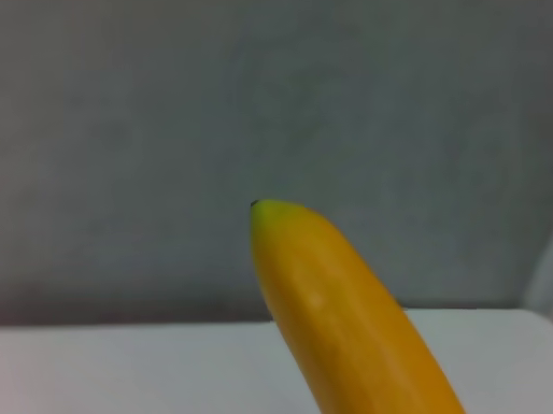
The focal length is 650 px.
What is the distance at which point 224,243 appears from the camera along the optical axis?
64.7 centimetres

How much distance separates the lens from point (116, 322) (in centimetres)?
63.7

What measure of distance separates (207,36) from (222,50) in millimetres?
18

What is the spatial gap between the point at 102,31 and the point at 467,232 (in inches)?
18.48

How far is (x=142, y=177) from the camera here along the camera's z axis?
0.581 metres

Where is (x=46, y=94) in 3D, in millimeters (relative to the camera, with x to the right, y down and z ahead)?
(-182, -90, 516)

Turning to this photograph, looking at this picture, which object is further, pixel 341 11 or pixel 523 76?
pixel 523 76

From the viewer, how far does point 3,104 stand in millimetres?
507

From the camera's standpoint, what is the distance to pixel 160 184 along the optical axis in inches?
23.26

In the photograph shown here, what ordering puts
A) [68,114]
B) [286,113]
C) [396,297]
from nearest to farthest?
[68,114] < [286,113] < [396,297]

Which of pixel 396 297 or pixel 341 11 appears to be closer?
pixel 341 11

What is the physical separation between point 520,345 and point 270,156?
381mm

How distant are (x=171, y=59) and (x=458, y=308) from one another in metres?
0.488

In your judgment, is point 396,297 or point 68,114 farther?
point 396,297

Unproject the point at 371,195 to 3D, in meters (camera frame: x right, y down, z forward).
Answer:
(0.099, -0.012, 0.687)

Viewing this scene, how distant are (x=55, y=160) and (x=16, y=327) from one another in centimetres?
16.0

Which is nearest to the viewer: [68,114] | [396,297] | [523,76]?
[68,114]

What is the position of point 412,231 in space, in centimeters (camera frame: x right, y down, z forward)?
(15.1, 2.7, 73.4)

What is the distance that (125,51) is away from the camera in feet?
1.718

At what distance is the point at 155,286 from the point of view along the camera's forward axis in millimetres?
639

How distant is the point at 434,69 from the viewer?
0.641 m

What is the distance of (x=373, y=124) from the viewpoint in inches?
25.42

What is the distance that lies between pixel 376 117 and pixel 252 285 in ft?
0.704
